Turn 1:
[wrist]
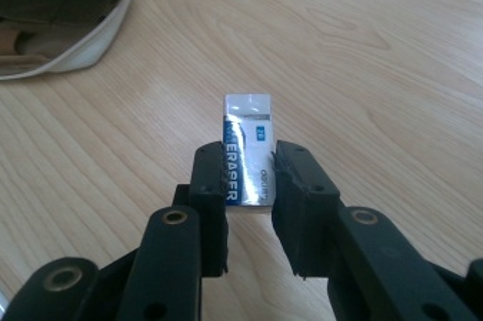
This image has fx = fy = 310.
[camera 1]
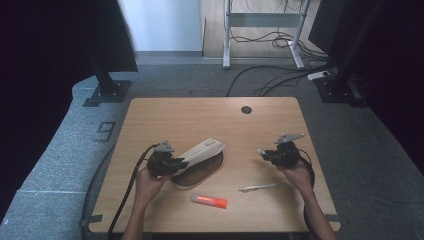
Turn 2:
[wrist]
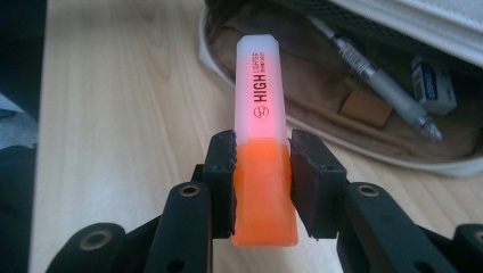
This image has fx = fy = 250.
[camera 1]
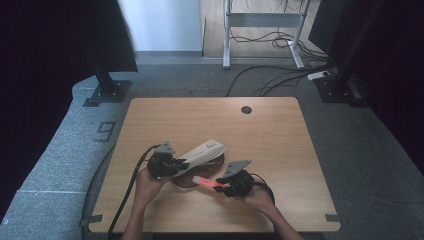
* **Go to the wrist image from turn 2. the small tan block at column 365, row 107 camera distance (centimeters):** 15.4
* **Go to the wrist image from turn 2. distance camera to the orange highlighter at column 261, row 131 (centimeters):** 9.1
